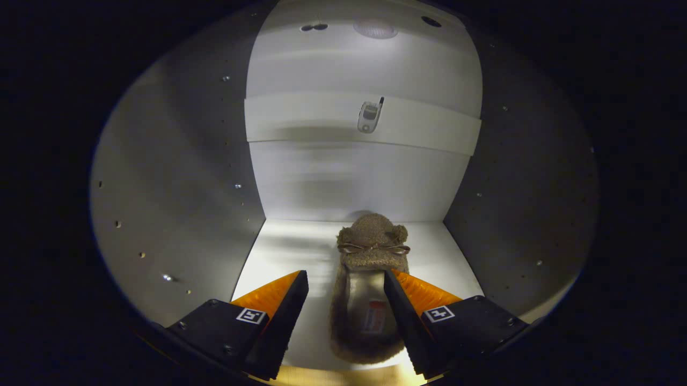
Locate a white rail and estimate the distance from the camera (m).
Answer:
[300, 118], 0.197 m

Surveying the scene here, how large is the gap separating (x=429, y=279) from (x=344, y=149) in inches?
9.53

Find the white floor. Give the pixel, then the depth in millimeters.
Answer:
[284, 252], 247 millimeters

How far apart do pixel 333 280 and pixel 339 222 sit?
0.131m

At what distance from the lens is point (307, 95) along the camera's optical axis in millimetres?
177

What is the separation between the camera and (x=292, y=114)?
193mm

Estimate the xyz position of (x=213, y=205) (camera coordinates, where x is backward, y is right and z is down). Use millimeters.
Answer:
(-150, -145, 6)

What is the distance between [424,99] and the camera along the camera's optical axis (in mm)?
178

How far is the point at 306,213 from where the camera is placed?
30.1cm

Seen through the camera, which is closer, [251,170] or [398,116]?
[398,116]

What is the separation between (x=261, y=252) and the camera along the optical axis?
0.239 m

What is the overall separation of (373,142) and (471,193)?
0.180 meters

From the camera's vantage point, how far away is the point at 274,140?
0.705 ft

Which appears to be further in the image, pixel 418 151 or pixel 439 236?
pixel 439 236

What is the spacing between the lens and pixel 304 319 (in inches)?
6.11

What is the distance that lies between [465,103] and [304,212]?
0.331m

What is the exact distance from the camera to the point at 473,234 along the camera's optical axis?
0.221 metres

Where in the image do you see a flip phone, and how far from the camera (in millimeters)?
(368, 117), 198 millimeters

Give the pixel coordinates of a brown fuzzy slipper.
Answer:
(371, 252)

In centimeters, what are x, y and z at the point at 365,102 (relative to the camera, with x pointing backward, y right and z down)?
(-18.5, 2.2, -13.9)

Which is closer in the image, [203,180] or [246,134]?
[203,180]

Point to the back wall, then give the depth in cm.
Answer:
(354, 176), 25.5 cm
